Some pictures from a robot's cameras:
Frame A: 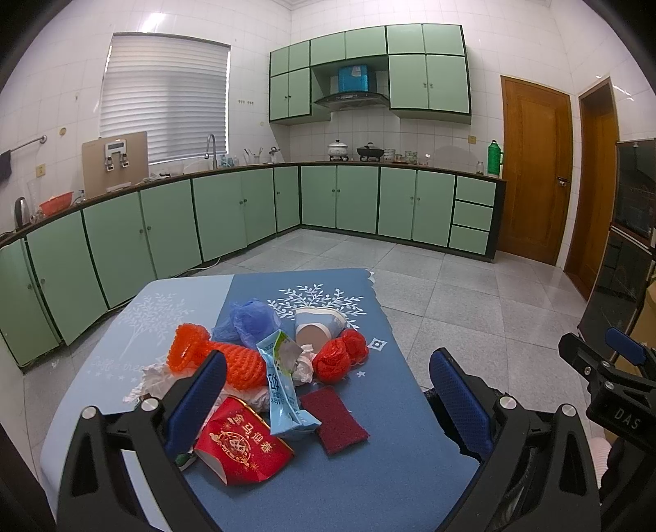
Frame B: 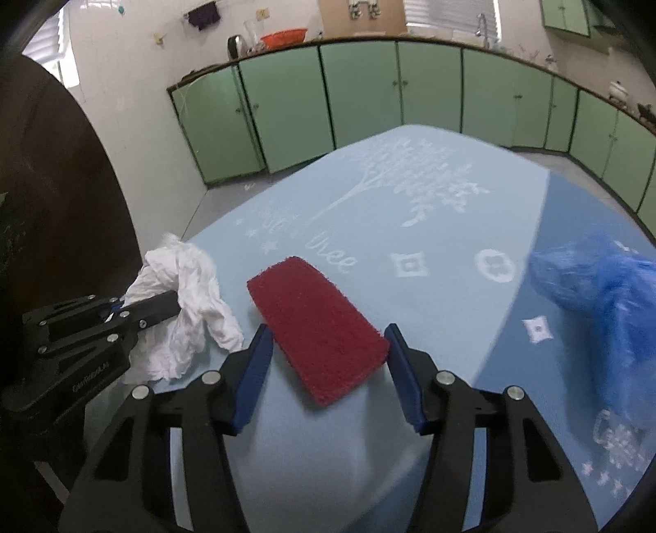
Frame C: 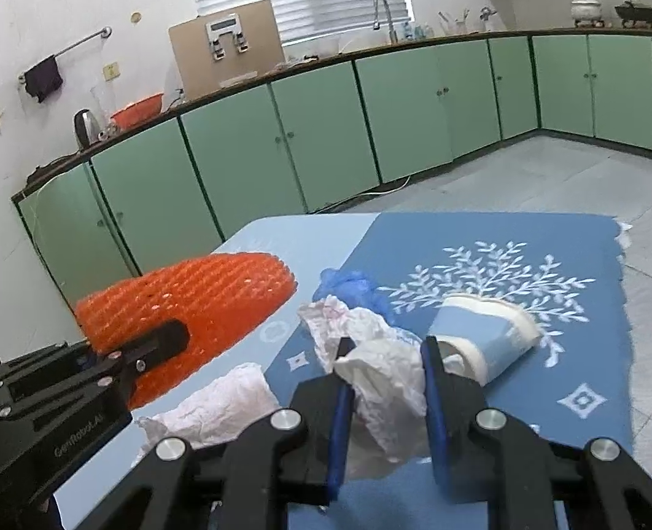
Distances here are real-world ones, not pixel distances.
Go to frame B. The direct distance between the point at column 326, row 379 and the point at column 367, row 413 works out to 0.042 metres.
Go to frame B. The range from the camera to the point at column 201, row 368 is 0.145 metres.
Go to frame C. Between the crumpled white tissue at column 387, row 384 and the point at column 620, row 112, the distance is 2.400 metres.
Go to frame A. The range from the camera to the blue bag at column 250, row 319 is 0.328 metres.
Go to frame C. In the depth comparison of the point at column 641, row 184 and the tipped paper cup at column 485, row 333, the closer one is the tipped paper cup at column 485, row 333.
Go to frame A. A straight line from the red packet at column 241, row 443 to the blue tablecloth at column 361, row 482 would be 0.124 metres long.
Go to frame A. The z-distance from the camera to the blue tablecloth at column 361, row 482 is 0.183 metres.
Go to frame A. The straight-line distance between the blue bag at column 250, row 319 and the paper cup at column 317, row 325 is 0.094 metres.
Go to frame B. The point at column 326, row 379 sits 0.099 metres from the camera.
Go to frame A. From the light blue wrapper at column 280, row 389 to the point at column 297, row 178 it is 2.690 metres.
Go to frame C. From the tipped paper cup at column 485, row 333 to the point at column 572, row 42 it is 2.395 metres.
